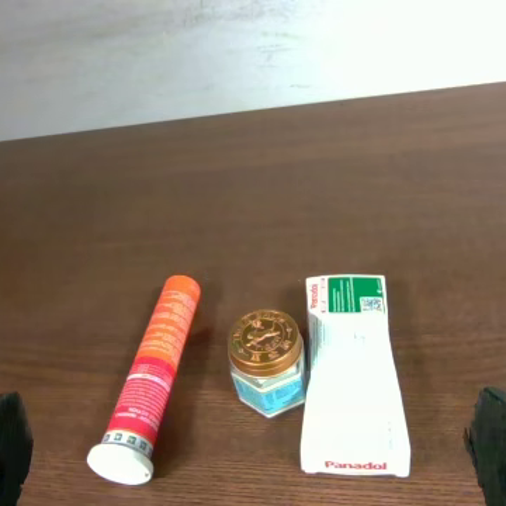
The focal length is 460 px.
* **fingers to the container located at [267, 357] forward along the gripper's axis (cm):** 11.8
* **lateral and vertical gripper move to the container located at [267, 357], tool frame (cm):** 0.8 right, 8.0 down
